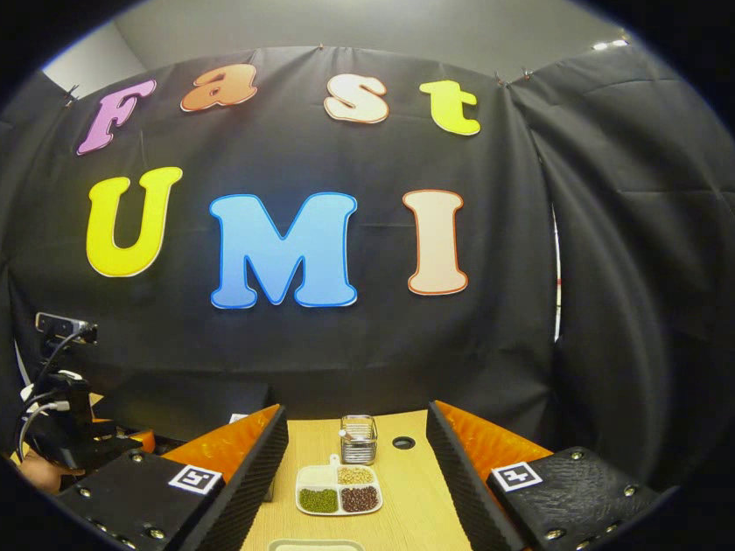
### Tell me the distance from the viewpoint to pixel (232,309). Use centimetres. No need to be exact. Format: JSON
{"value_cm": 52}

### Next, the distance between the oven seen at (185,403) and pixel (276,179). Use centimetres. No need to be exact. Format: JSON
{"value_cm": 59}

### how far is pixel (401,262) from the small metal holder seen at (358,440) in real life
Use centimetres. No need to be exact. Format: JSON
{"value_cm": 43}

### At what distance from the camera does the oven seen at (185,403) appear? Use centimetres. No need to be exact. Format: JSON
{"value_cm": 48}

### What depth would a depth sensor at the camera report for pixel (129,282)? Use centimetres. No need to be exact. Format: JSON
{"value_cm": 45}

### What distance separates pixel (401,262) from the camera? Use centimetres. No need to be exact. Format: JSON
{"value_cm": 61}

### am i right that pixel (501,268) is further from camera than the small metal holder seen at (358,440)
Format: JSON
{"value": true}

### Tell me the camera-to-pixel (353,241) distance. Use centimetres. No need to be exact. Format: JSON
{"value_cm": 58}

